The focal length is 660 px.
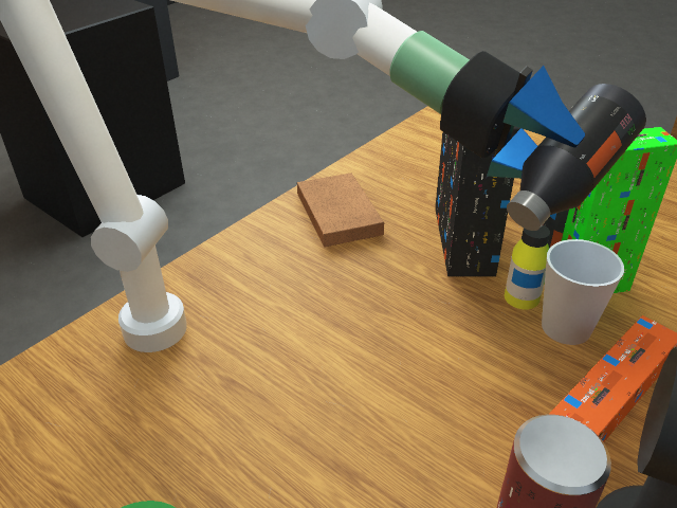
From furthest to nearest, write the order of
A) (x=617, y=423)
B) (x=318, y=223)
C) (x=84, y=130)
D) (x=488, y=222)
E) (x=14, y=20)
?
1. (x=318, y=223)
2. (x=488, y=222)
3. (x=617, y=423)
4. (x=84, y=130)
5. (x=14, y=20)

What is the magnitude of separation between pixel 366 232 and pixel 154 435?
1.299 feet

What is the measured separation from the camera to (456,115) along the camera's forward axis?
0.526 m

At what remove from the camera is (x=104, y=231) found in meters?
0.650

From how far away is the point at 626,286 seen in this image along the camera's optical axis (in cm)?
81.7

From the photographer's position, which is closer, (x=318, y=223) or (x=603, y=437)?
(x=603, y=437)

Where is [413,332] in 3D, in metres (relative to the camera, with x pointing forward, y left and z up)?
(0.770, -0.088, -0.093)

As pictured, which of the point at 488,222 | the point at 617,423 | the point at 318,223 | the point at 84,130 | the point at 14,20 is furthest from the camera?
the point at 318,223

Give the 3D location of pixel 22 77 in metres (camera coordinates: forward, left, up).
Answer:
(1.701, 0.819, 0.457)

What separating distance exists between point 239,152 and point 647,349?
74.02 inches

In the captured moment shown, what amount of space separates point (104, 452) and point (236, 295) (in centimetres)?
25.1

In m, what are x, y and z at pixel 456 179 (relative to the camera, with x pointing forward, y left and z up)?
(0.780, -0.140, 0.089)

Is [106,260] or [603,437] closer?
[603,437]

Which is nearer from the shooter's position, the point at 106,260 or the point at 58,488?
the point at 58,488

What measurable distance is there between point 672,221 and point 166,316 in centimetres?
71.2

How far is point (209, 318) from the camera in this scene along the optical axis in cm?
79.3

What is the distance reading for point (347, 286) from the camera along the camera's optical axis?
2.745 feet

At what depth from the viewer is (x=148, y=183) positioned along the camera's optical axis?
2.091 m

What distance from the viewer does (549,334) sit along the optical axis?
0.761 meters

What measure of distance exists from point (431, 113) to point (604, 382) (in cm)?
68.8

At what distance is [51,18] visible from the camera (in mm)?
555

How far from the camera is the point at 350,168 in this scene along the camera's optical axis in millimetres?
1064

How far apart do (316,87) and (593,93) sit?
2.396 m
